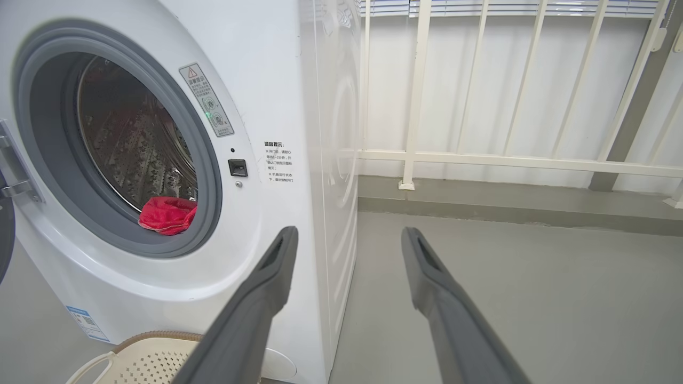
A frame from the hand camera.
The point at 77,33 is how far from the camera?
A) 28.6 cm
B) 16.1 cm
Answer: A)
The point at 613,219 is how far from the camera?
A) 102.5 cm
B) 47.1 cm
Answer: A)
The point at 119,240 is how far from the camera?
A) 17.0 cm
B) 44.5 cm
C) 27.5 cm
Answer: B)
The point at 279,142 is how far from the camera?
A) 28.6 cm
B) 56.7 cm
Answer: A)
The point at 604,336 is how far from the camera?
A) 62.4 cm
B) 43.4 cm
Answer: A)
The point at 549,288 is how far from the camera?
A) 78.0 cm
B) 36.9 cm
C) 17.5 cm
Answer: A)
